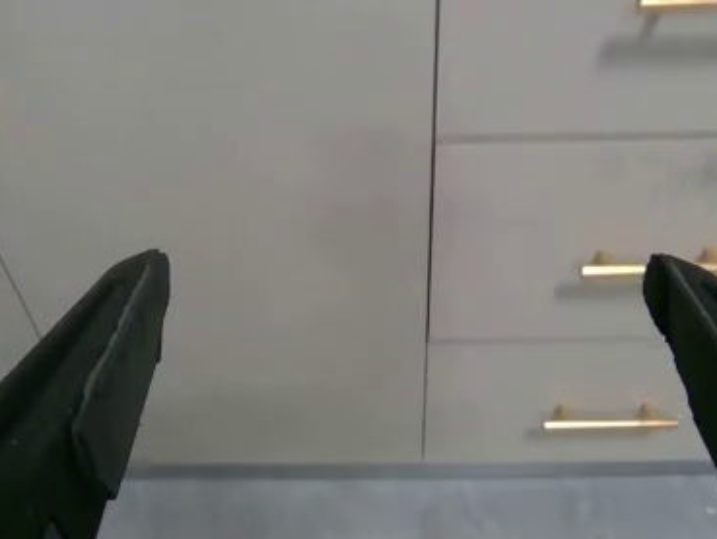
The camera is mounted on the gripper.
Seen from the camera, the drawers at [700, 55] lies at a depth of 17 inches.
Measured from the camera, the spot at pixel [613, 407] is 26 inches away.
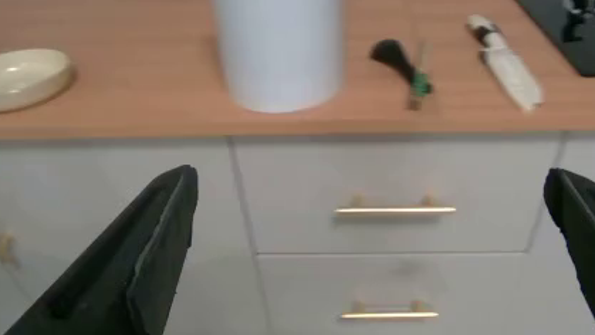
Seen from the camera, the spot at pixel [230, 305] lies at a depth of 28 inches.
Measured from the camera, the white knife at [503, 64] is 21 inches away.
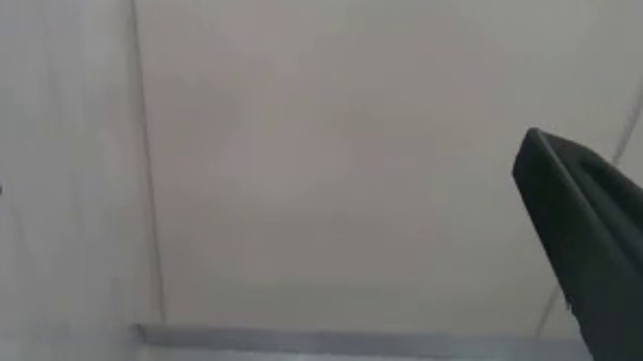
Seen from the camera, the spot at pixel [20, 89] lies at a depth of 13 inches.
Measured from the camera, the spot at pixel [124, 156] is 22 inches away.
